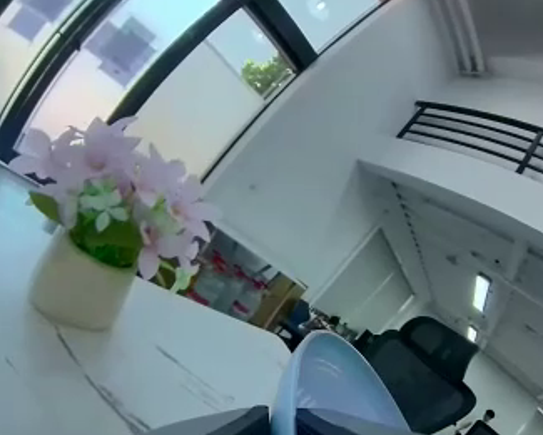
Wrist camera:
depth order the surface at (391, 288) vs the surface at (378, 243) - farther = the surface at (391, 288)
the surface at (162, 66) distance from lens = 2.06 m
spatial distance the surface at (411, 293) to the surface at (378, 243) = 2.25 m
range to the surface at (81, 430) = 0.11 m
viewer distance to the surface at (411, 293) = 5.10 m
the surface at (278, 365) depth (from camera) = 0.46 m
the surface at (350, 139) depth value = 2.92 m
